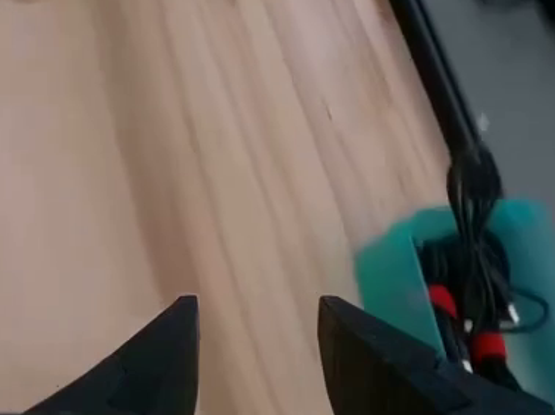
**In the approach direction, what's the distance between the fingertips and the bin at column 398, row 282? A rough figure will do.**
18 cm

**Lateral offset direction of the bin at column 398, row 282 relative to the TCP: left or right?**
right

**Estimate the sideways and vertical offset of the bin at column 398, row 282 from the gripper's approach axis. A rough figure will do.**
10 cm to the right / 8 cm down

